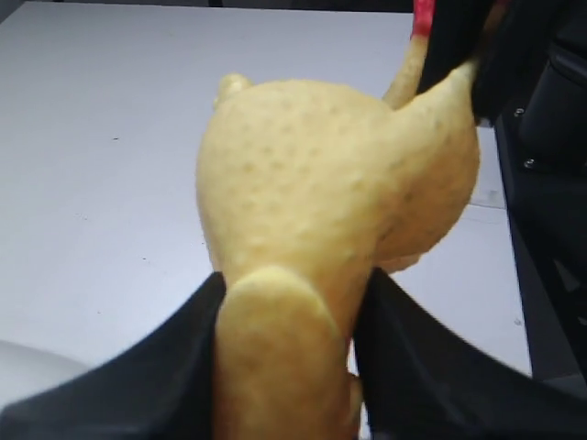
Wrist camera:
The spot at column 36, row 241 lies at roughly 391 mm from the camera.
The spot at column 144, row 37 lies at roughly 585 mm from the camera.
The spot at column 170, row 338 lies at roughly 80 mm from the camera.
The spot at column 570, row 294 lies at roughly 342 mm from the camera.
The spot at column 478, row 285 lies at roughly 340 mm from the camera.
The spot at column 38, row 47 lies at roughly 583 mm from the camera.
